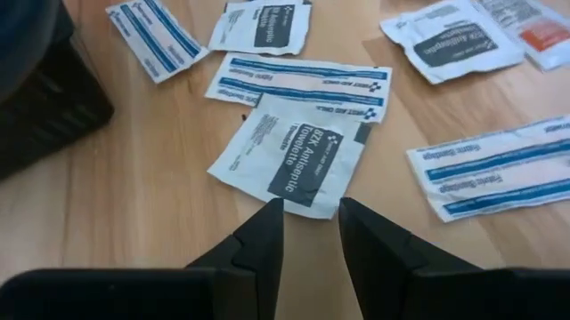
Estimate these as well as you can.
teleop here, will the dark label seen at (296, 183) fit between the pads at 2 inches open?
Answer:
Yep
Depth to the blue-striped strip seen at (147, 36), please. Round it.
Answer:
7 inches
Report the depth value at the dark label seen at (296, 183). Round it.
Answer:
5 inches
